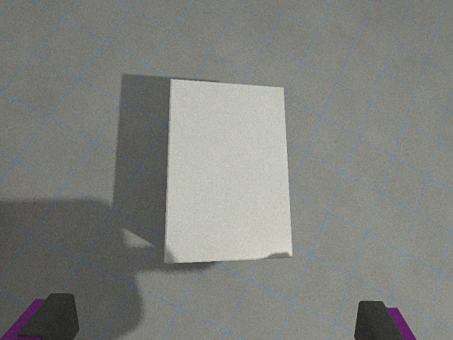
what's the in-plane offset to the box at (x=227, y=173) from the tool tip's line
Report lengths in inches. Use a full sentence.
Answer: The gripper is lined up with the box at (x=227, y=173) once it moves 0.0 inches to the right and 1.4 inches up.
Point (x=353, y=294) - right of the hand or not?
Answer: yes
Suppose you drive the end effector forward by 3 inches. Would you still come up short of the box at (x=227, y=173)?
Answer: no
Report the depth value at point (x=353, y=294). Report lengths in inches. Tell me briefly.
Answer: The distance between the lens and point (x=353, y=294) is 9.3 inches.
